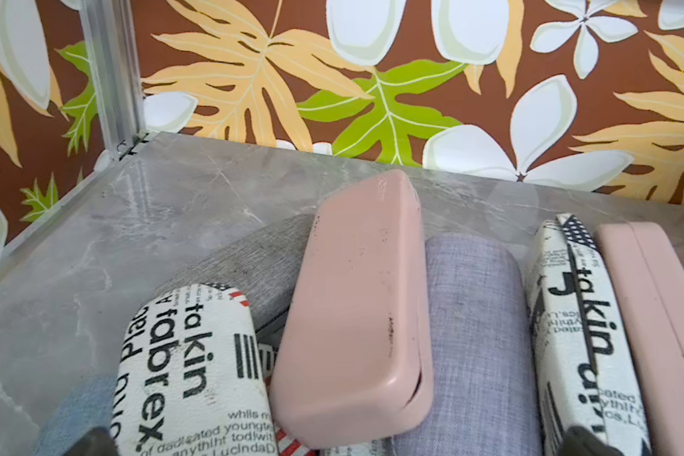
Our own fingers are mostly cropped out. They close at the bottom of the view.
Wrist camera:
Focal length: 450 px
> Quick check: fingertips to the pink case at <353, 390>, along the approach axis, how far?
About 0.064 meters, forward only.
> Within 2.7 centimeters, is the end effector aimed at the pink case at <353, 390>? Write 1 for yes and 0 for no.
0
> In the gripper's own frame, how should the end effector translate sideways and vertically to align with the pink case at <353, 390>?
Go 0.007 meters to the right and 0.054 meters down.
